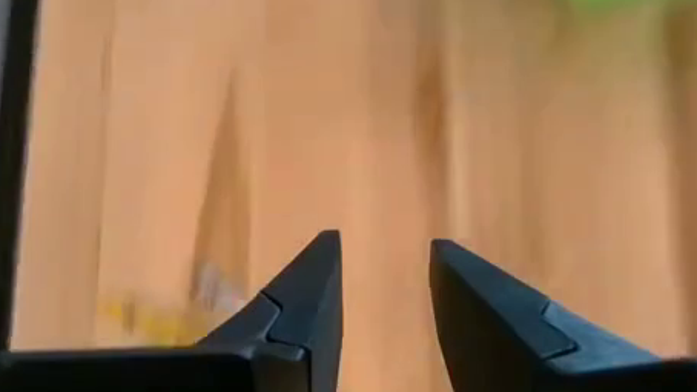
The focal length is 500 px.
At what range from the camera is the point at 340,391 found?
22.1 cm

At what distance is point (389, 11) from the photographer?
0.233m

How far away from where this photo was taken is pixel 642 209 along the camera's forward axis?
7.88 inches

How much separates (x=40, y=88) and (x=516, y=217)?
260mm

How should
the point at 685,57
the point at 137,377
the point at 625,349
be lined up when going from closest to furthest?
the point at 137,377
the point at 625,349
the point at 685,57

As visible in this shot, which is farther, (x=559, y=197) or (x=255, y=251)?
(x=255, y=251)

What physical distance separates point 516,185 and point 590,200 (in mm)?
30

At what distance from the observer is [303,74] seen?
240mm

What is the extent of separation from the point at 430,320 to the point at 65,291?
18.6cm

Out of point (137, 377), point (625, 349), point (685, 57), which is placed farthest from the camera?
point (685, 57)

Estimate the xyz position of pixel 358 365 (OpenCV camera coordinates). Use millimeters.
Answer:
(4, 73, 221)

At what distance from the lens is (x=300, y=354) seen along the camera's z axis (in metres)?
0.059

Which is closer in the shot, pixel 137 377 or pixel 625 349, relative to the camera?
pixel 137 377

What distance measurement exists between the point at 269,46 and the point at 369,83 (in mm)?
55

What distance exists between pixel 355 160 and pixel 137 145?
0.380 ft

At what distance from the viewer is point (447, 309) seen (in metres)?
0.093

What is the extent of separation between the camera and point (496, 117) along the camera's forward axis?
0.217 metres

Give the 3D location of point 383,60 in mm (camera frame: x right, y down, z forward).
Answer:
(16, -63, 231)

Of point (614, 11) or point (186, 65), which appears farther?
point (186, 65)

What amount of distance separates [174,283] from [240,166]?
65 millimetres

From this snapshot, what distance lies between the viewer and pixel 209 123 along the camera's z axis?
0.249 meters

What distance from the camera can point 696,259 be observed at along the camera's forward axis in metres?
0.194

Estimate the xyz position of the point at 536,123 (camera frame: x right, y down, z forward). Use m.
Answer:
(0.081, -0.031, 0.213)
